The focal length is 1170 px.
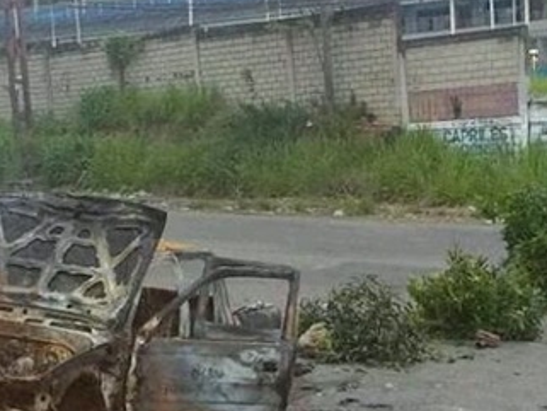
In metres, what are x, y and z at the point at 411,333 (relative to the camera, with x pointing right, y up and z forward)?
(1.16, -1.07, 9.78)

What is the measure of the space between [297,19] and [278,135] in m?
2.74

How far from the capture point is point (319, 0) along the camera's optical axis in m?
25.9

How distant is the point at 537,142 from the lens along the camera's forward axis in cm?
2296

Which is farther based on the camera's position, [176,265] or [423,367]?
[423,367]

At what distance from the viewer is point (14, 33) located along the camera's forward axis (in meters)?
29.7

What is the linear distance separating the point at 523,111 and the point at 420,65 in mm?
2551

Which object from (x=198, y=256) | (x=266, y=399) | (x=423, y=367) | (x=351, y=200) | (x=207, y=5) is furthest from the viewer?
(x=207, y=5)

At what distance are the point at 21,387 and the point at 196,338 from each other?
50.6 inches

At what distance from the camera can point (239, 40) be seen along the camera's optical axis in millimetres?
27417

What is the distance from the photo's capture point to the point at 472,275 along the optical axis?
10617mm

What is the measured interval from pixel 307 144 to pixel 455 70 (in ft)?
11.3

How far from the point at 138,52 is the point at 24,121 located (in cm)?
350

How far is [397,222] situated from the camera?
20.8m

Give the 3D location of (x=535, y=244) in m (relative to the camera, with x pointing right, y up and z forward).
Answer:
(2.78, -0.41, 12.27)

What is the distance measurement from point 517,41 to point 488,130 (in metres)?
1.87

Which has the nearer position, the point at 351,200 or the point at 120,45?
the point at 351,200

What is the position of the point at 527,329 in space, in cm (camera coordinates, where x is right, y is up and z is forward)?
(234, -115, 1066)

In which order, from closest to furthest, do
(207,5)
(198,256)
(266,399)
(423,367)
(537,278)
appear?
(266,399)
(198,256)
(423,367)
(537,278)
(207,5)

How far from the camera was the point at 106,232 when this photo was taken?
6.76 m

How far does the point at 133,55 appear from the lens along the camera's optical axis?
29437mm

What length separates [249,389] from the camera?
20.7ft

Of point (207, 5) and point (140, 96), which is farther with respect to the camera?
point (207, 5)
